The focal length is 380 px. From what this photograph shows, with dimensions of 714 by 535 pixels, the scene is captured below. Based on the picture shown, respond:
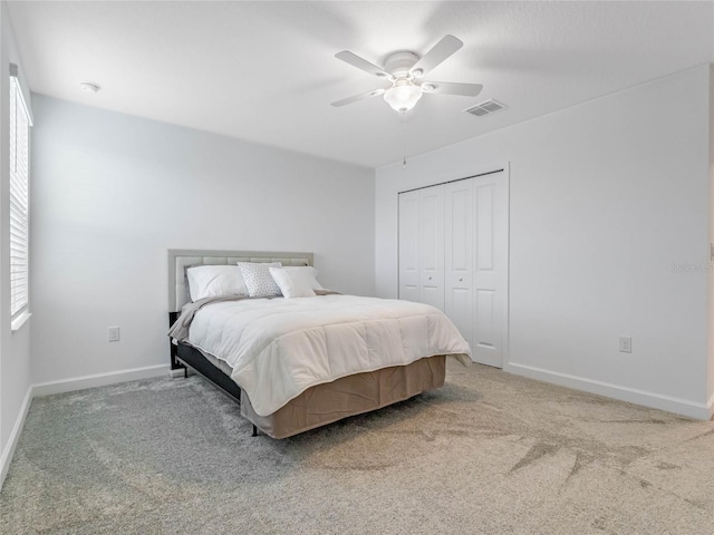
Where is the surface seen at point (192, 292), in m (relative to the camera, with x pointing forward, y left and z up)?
(3.54, 1.53, -0.23)

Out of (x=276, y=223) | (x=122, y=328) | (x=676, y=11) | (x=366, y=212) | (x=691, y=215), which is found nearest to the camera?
(x=676, y=11)

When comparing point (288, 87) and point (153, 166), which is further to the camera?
point (153, 166)

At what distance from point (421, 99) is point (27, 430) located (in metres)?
3.55

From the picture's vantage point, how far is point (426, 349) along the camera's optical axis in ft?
9.08

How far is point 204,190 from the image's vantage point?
3.84 metres

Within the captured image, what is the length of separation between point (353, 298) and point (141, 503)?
2.18 m

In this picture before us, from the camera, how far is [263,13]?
203cm

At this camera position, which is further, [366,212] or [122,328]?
[366,212]

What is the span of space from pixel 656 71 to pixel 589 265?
1.44 meters

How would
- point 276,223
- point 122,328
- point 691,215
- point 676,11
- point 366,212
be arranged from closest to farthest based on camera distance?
point 676,11
point 691,215
point 122,328
point 276,223
point 366,212

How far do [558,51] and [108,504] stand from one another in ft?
11.2

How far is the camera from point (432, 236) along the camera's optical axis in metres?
4.57

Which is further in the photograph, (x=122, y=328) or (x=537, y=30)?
(x=122, y=328)

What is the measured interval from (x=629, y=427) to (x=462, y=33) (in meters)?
2.63

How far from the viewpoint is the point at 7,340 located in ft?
6.50

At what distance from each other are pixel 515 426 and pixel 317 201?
10.8ft

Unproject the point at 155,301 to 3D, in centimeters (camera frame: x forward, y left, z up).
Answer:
(356, 188, -32)

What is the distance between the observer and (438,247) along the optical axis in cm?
449

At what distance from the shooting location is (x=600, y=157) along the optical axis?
3070 millimetres

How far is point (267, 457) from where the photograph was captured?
2.04 metres

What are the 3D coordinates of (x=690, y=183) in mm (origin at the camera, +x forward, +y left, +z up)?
(2617, -2285, 578)

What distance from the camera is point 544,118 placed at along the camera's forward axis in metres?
3.41
